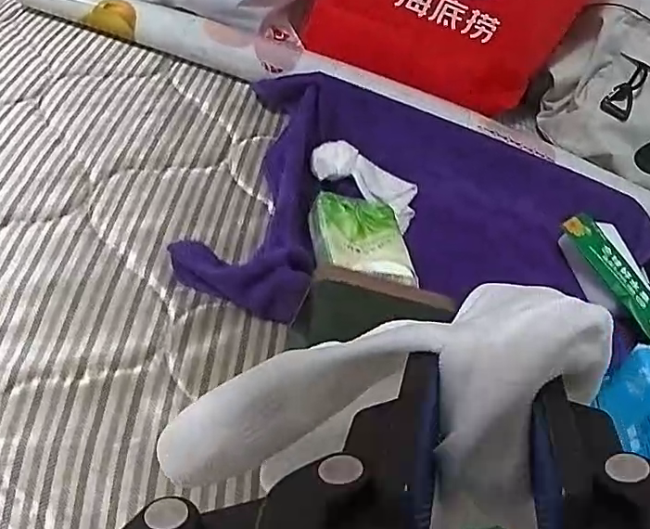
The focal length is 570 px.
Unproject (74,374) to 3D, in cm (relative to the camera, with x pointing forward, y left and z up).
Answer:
(26.3, 12.8, -5.5)

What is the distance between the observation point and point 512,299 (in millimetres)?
126

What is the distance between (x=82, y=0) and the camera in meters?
0.40

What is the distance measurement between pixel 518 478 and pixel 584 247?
1.077 feet

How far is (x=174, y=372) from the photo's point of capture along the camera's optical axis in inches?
11.14

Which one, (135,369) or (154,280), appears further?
(154,280)

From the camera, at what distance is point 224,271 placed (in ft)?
0.96

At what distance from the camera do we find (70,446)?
0.785 ft

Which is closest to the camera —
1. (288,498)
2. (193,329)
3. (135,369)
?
(288,498)

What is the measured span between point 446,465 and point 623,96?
51.7 centimetres

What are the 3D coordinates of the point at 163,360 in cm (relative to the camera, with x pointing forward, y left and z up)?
(28.6, 8.5, -4.9)

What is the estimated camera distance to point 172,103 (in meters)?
0.41

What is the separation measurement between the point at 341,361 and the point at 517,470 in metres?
0.04

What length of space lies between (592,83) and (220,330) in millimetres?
438

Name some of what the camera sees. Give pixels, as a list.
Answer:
- white sock (388,376)

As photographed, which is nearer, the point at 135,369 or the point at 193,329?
the point at 135,369

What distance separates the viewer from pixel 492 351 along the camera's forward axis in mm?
113

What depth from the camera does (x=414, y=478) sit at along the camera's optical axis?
3.25 inches
